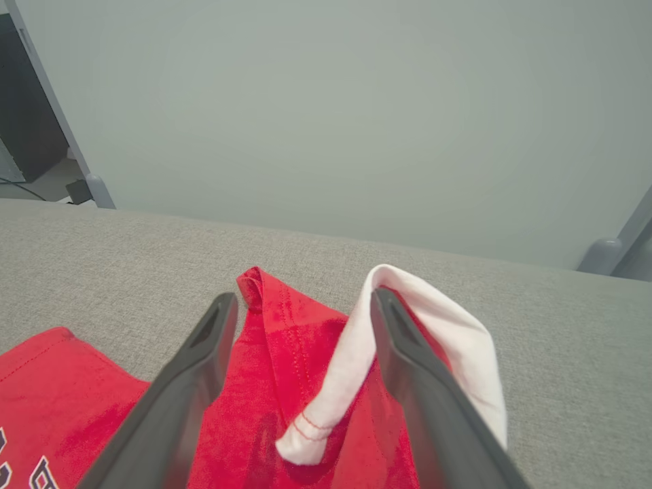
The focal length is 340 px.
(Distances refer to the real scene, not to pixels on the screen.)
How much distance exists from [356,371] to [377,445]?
31 millimetres

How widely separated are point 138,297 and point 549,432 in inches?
9.53

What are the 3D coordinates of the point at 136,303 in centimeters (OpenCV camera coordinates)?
(-12.7, 3.9, 21.2)

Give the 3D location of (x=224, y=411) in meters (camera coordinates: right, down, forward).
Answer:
(-0.048, 0.080, 0.150)

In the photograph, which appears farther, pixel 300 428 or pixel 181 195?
pixel 181 195

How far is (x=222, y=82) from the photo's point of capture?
505 millimetres

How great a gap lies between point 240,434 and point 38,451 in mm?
92

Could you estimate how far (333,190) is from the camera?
0.58 m

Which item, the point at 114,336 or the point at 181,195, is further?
the point at 181,195

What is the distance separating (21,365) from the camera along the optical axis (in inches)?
6.38

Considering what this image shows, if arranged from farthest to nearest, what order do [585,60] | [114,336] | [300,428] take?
1. [585,60]
2. [114,336]
3. [300,428]

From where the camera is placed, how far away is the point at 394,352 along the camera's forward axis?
81mm

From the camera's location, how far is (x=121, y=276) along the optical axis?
235mm

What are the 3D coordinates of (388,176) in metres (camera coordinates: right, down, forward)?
(0.098, -0.106, 0.549)

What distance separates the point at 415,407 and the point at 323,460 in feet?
0.29

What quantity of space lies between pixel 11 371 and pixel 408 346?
0.688 ft

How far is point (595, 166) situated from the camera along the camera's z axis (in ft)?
1.58

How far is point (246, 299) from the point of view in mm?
209

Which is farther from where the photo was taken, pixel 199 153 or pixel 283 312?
pixel 199 153

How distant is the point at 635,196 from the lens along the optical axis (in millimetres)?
494

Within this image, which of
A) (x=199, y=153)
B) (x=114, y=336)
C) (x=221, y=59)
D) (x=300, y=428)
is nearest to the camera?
(x=300, y=428)

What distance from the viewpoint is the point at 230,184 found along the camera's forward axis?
2.004 feet

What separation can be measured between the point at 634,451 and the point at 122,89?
70.3cm
